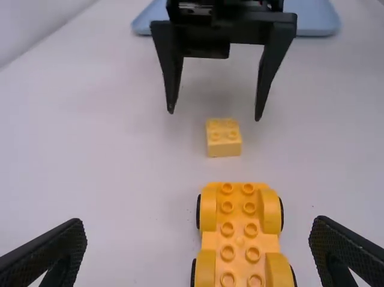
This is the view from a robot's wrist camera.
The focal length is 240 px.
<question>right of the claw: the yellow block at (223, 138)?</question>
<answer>yes</answer>
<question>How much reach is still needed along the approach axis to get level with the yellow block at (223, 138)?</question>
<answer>137 millimetres</answer>
